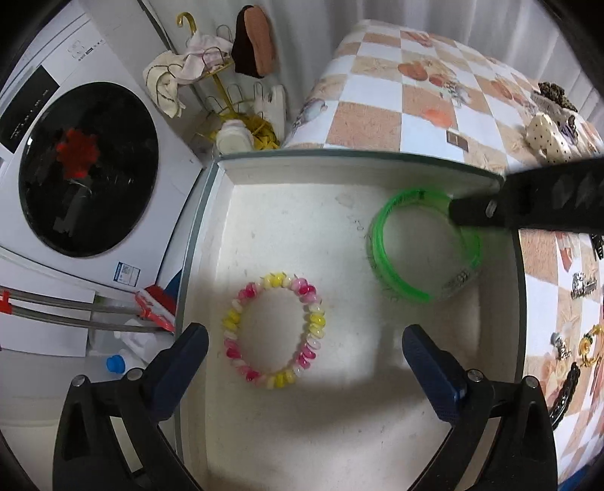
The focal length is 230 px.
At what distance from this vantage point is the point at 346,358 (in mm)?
131

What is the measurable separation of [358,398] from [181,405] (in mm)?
113

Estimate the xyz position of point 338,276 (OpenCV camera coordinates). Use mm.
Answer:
(21, 12, 146)

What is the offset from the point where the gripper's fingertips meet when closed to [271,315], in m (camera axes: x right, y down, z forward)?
(-0.021, 0.002, 0.013)

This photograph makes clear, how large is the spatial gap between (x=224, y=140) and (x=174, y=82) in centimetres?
26.9

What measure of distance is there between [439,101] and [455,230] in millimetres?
173

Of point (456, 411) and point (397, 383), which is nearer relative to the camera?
point (456, 411)

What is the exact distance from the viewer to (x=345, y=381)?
0.127m

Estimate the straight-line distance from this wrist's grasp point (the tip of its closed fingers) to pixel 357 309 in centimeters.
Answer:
3.4

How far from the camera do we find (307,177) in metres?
0.162

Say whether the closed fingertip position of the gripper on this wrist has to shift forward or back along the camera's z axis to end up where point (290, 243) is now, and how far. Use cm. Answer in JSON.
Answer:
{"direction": "forward", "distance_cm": 2.6}

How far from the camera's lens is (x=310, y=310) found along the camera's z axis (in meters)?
0.141

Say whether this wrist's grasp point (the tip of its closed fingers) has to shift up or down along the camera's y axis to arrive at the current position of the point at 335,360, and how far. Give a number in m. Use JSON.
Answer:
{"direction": "down", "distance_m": 0.028}

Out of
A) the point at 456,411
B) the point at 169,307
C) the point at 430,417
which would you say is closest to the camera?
the point at 456,411

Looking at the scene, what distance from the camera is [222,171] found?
15.7 cm

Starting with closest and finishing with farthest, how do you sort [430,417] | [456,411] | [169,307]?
[456,411] < [430,417] < [169,307]

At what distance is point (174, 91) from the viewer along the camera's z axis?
0.470 meters

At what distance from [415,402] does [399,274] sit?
86mm

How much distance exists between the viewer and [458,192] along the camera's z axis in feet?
0.488

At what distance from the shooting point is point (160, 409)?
5.6cm

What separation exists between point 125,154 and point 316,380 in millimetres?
752

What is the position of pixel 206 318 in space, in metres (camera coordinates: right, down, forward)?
(-0.068, 0.042, 0.148)

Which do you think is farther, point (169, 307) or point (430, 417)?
point (169, 307)

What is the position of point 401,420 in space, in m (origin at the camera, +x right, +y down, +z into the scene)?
(0.063, 0.105, 0.114)

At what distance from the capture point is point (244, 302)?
0.483 ft

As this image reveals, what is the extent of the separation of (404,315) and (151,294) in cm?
77.7

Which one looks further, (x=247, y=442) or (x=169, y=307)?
(x=169, y=307)
